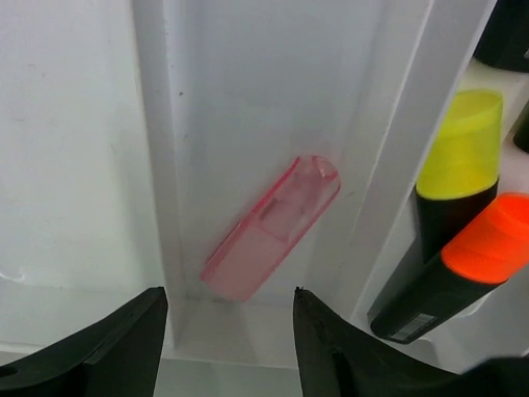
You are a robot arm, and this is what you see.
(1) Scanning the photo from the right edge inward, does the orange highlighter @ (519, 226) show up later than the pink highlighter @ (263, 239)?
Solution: no
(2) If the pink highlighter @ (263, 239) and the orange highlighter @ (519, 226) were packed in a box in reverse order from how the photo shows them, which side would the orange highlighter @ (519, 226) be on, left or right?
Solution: left
